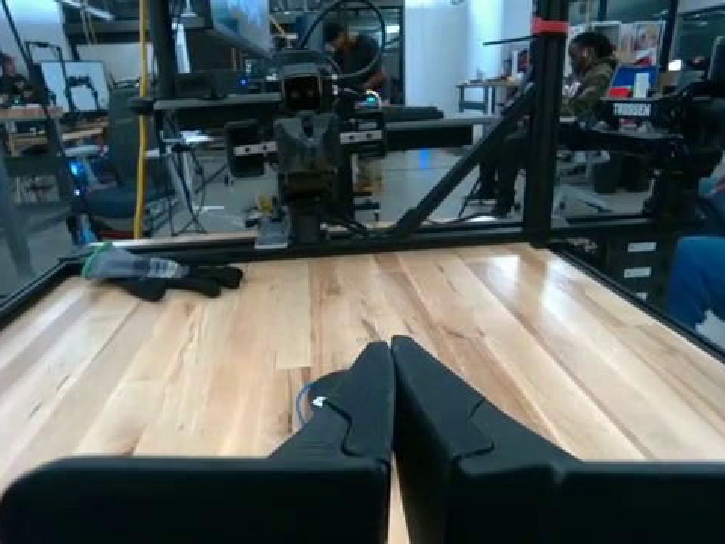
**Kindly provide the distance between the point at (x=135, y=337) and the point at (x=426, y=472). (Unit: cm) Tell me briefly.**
Straight line: 53.3 centimetres.

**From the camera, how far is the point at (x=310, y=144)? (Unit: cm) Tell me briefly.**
Estimated at 54.3 centimetres.

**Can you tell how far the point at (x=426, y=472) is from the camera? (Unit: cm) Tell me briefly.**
Estimated at 7.4 centimetres.

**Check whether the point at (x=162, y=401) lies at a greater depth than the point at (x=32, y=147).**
no

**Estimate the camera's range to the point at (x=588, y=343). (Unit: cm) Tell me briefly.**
About 49.3 centimetres from the camera.

